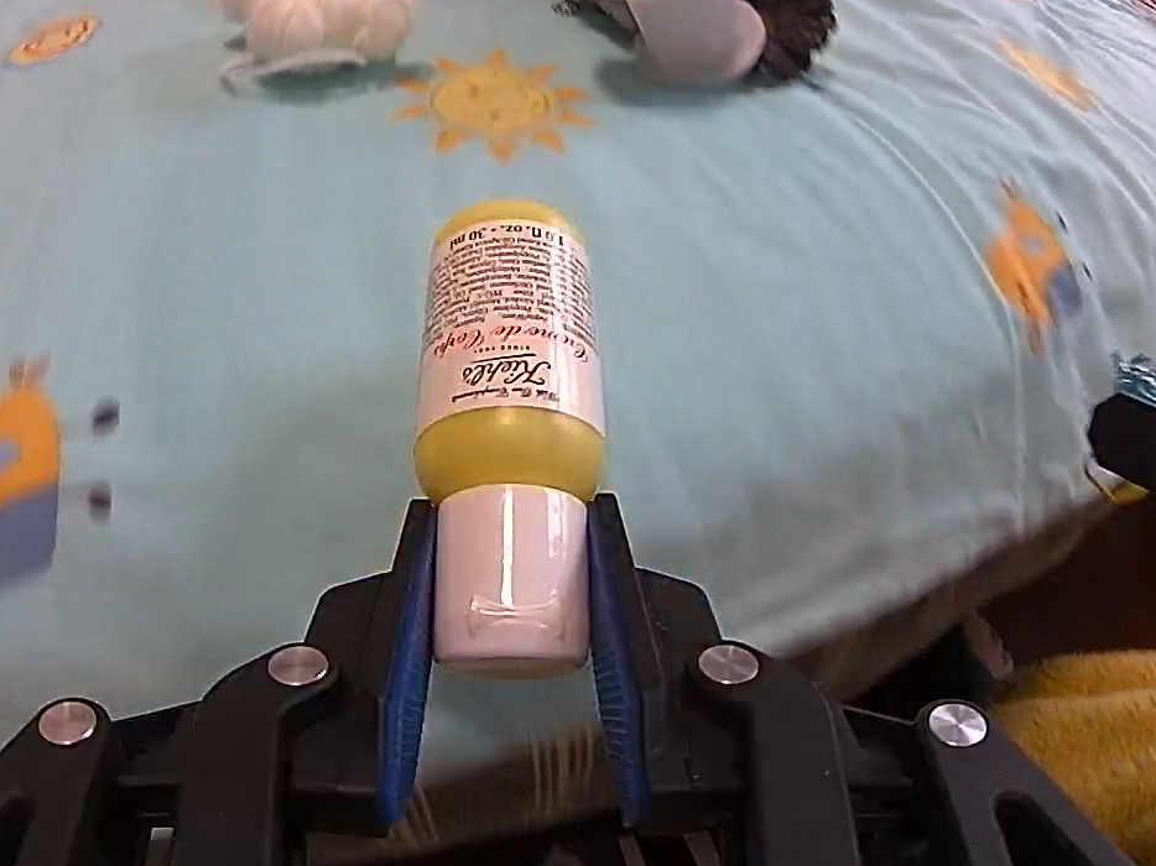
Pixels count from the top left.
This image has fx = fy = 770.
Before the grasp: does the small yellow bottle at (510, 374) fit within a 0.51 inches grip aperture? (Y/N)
N
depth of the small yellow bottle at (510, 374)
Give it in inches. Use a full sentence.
The small yellow bottle at (510, 374) has a depth from the camera of 4.4 inches.
